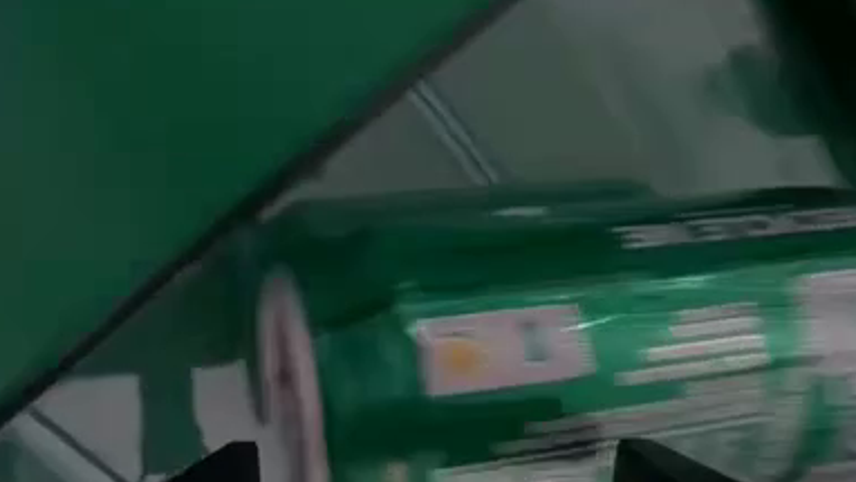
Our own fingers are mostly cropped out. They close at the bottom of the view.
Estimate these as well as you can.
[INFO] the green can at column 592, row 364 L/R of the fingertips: right
